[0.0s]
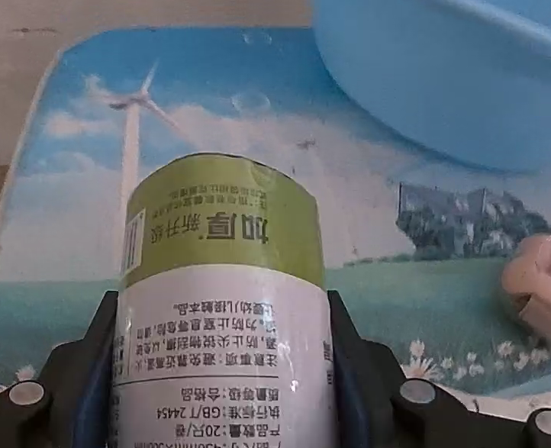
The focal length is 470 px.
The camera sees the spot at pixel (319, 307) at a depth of 9.3 cm.
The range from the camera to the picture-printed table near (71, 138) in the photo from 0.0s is 21.9 cm.
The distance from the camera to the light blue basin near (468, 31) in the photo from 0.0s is 16.2 cm.
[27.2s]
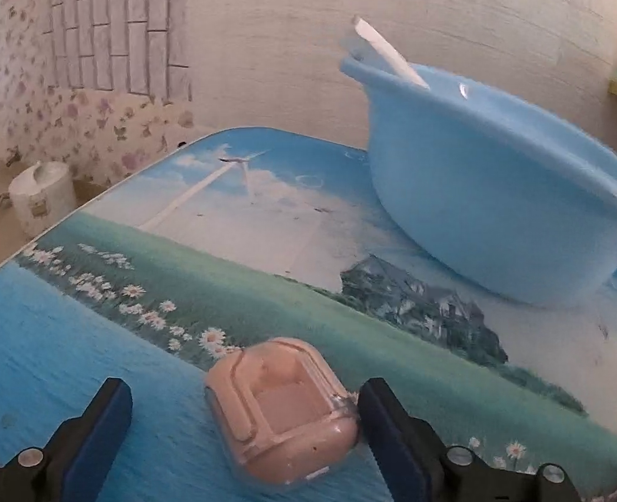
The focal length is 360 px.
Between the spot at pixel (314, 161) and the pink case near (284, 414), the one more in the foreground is the pink case near (284, 414).
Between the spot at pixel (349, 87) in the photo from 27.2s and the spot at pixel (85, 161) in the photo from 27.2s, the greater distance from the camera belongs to the spot at pixel (85, 161) in the photo from 27.2s.
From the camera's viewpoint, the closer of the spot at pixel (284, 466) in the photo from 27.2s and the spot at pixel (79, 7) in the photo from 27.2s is the spot at pixel (284, 466) in the photo from 27.2s.
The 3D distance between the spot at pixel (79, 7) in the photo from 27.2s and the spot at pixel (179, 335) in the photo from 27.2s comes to 114.6 cm.
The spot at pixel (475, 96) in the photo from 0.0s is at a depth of 19.1 cm.
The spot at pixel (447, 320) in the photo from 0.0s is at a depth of 17.5 cm.
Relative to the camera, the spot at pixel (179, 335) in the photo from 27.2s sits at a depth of 14.0 cm.
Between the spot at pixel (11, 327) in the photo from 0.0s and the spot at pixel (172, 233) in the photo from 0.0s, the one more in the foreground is the spot at pixel (172, 233) in the photo from 0.0s.
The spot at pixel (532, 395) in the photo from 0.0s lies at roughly 15.4 cm from the camera.
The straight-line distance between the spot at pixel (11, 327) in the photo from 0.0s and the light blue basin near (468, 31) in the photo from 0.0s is 20.4 cm.
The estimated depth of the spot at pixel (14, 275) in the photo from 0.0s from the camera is 16.1 cm.
